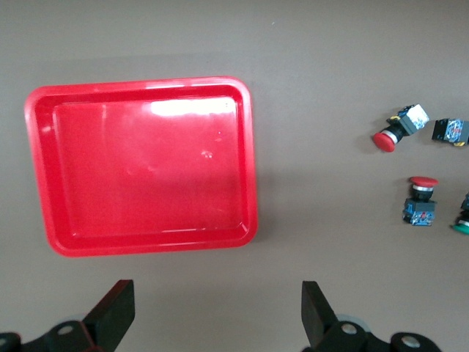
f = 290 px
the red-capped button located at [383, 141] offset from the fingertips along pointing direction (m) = 0.285
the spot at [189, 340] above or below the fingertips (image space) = below
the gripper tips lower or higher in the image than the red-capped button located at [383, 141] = lower
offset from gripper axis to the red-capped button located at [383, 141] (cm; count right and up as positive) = 23.8, 9.7
